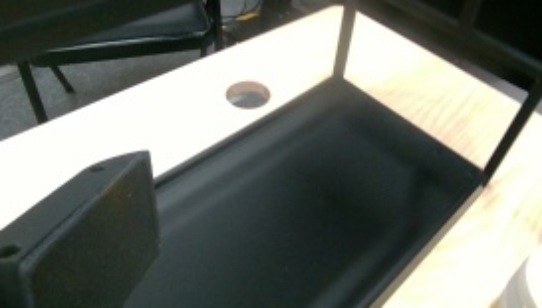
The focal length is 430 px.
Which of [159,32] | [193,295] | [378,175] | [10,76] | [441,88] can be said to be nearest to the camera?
[193,295]

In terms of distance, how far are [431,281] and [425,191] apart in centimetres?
7.9

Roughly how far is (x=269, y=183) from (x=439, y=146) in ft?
0.559

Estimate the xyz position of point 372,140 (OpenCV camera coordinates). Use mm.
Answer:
(97, -13, 402)

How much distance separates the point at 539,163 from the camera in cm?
40.0

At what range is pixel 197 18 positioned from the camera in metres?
0.997

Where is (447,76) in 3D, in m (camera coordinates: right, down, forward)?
(0.210, -0.092, 0.489)

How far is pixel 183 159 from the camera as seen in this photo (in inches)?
14.98

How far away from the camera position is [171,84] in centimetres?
44.9

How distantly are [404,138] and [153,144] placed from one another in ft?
0.758

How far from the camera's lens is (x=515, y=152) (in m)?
0.408

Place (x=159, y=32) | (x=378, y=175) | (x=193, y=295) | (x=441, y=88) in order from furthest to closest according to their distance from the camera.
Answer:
(x=159, y=32) → (x=441, y=88) → (x=378, y=175) → (x=193, y=295)

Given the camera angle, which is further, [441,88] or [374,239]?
[441,88]

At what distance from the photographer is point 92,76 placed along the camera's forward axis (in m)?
1.475

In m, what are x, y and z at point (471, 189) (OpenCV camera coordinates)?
(0.175, 0.032, 0.360)

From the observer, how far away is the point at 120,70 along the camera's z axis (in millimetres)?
1504

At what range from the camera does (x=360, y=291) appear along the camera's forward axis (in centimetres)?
29.9

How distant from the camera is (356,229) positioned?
0.335 metres

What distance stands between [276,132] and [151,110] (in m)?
0.122

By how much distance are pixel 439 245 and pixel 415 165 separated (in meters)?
0.078

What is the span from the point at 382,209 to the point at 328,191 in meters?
0.046

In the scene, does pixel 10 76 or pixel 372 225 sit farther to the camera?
pixel 10 76

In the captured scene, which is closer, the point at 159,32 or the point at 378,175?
the point at 378,175
